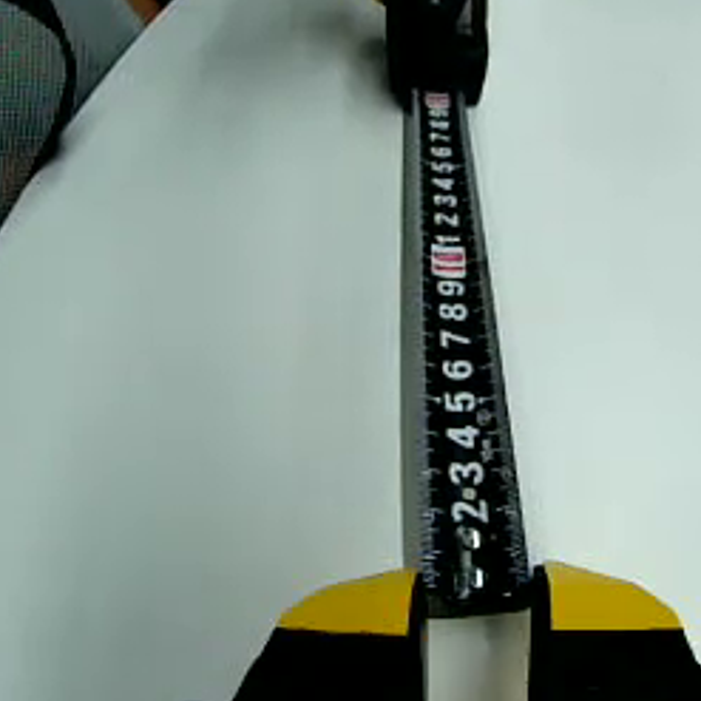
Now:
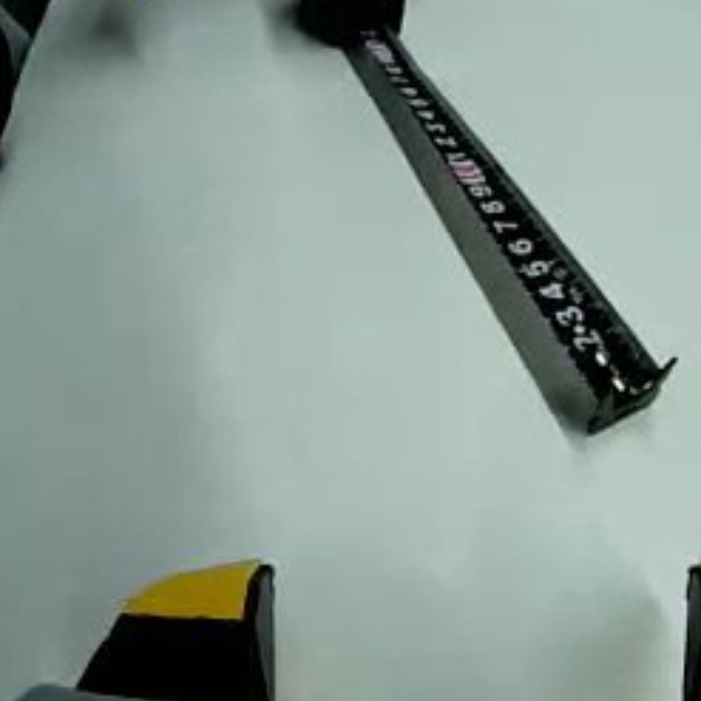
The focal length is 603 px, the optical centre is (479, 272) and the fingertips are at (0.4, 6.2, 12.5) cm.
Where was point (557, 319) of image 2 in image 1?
[448, 472]
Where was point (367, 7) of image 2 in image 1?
[432, 62]
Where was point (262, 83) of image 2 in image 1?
[321, 121]
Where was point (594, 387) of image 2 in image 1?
[438, 573]
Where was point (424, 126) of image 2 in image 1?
[429, 196]
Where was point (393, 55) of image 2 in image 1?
[448, 121]
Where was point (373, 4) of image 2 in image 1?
[443, 60]
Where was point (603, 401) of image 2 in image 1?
[439, 594]
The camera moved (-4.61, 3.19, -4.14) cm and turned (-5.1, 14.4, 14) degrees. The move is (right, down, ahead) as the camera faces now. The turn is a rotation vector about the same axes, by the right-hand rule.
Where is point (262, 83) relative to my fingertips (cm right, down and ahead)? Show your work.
In image 1: (321, 121)
Lens distortion: large, but it has little effect on this depth
Corrected for the turn = (321, 121) rotated by (5.1, -14.4, -14) degrees = (93, 111)
Disparity in x = 93 - 262 = -169 px
Pixels from centre = 93 - 479 = -386 px
Depth = (focal length × move right - pixels from centre × move ahead) / disparity = (603 × (-4.61) - (-386) × (-4.14)) / (-169) = (-2779.83 - 1598.04) / (-169) = -4377.87 / (-169) = 25.9 cm
Right of the camera ≈ -10.2 cm
Down from the camera ≈ -8.8 cm
Offset = (right, down, depth) - fingertips = (-10.2, -8.8, 25.9) - (0.4, 6.2, 12.5) = (-10.6, -15.0, 13.4) cm
If I closed now, would that point be between the fingertips? no
